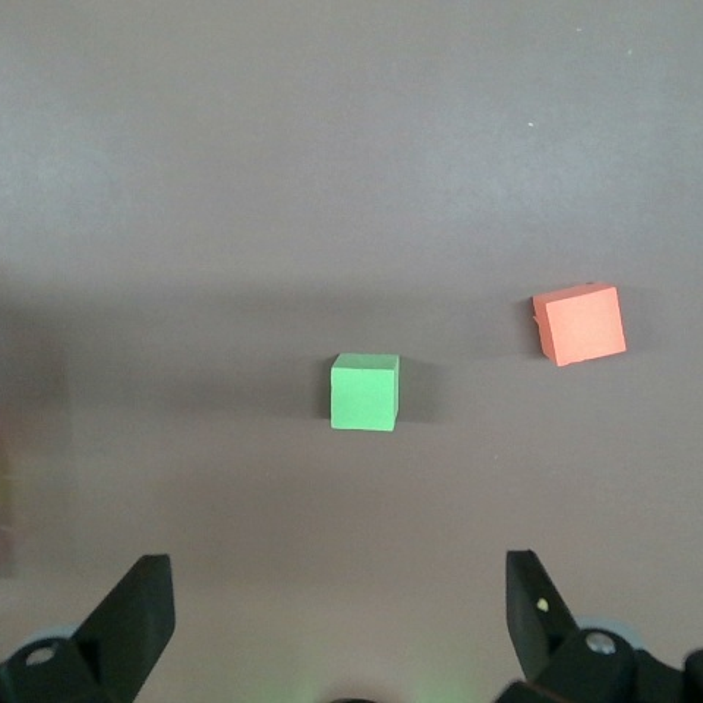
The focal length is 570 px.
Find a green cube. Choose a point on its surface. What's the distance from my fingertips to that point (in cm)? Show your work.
Where the fingertips would meet: at (340, 560), depth ≈ 16.4 cm
Green cube: at (363, 380), depth ≈ 52.4 cm
Forward = object depth - fingertip depth = 52.4 - 16.4 = 36.0 cm
Right of the fingertips ≈ -0.2 cm
Down from the fingertips ≈ -3.6 cm
Straight-line distance = √(forward² + right² + down²) = √(36.0² + (-0.2)² + (-3.6)²) = 36.2 cm
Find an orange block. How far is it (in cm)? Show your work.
Position in the image: (577, 318)
Opposite edges: (541, 332), (619, 314)
Size in the image = √((619 - 541)² + (332 - 314)²) = 80 px
Actual size ≈ 6.8 cm
Depth = focal length × actual size / size in the image = 570 × 6.8 / 80 = 48.5 cm
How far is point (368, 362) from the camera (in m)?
0.545
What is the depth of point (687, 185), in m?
0.516
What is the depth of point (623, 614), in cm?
61.7
